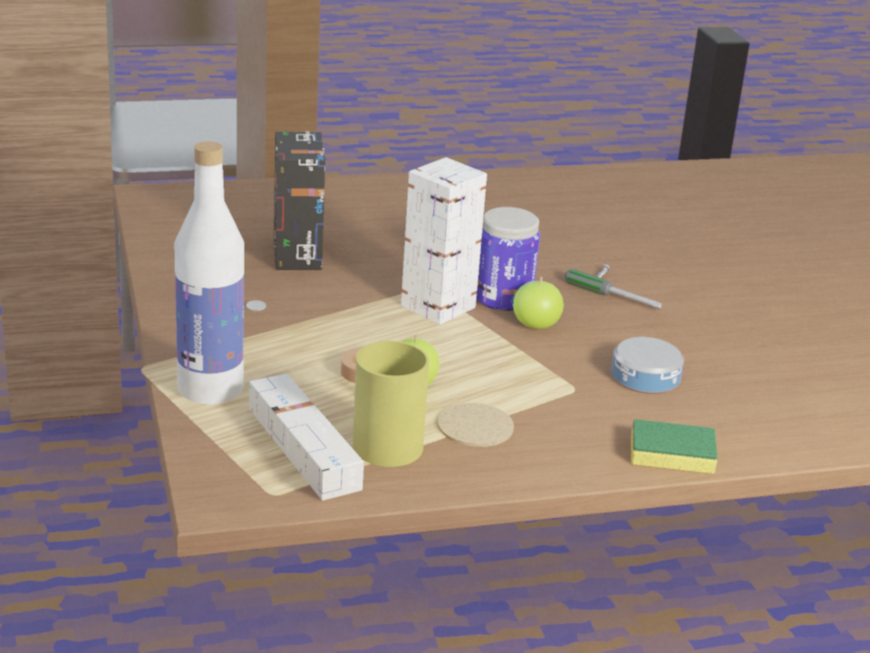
### Would the jar near x=507, y=256 go between two walls 0.33 feet apart?
yep

### To grasp the can near x=647, y=365, what opening width is needed?
0.3 feet

### Length of the jar near x=507, y=256 (longest side)?
0.4 feet

### Does the mug near x=390, y=403 measure less than 0.5 feet from side to side?
yep

### In three-dimensional space, how far apart are the screwdriver near x=603, y=287 and the mug near x=390, y=403?
1.7 feet

### Need the mug near x=390, y=403's length.
0.4 feet

